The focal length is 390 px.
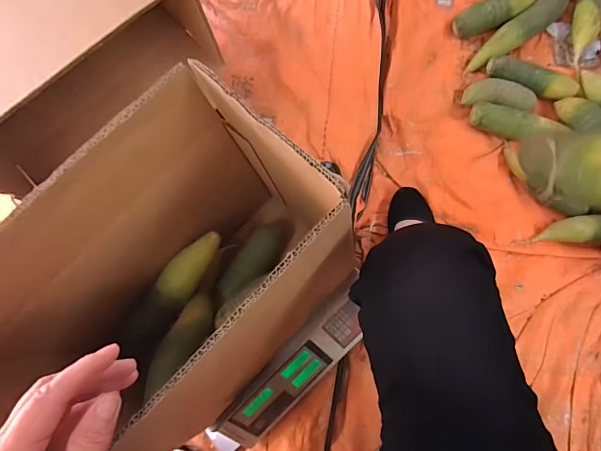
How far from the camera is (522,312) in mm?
700

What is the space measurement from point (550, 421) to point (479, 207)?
410 millimetres

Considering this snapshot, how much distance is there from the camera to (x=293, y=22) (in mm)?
883

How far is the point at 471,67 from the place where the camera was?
2.724 ft

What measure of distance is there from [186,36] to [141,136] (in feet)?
1.296

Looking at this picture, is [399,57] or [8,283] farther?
[399,57]

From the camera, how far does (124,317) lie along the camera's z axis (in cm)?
57.4

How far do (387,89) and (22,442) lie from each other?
2.592ft

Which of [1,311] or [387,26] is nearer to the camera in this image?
[1,311]

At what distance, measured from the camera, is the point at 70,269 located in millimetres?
438

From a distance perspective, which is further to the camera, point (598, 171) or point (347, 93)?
point (347, 93)

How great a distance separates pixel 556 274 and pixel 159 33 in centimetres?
81.8

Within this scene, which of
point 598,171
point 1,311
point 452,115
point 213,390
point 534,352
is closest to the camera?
point 598,171

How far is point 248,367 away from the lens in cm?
59.3

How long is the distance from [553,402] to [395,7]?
2.881 feet

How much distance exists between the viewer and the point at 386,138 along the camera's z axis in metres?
0.808

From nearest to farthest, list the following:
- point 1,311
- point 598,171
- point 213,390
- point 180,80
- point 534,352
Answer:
point 598,171 → point 180,80 → point 1,311 → point 213,390 → point 534,352

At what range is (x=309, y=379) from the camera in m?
0.684

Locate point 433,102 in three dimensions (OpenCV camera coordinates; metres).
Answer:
(0.285, -0.259, 0.813)

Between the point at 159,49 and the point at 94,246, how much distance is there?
1.260 feet

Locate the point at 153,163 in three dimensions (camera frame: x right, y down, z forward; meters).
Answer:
(-0.140, -0.060, 0.408)

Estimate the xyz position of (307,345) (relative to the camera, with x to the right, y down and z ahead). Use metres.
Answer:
(0.015, 0.201, 0.654)

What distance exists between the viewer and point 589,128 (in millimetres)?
709
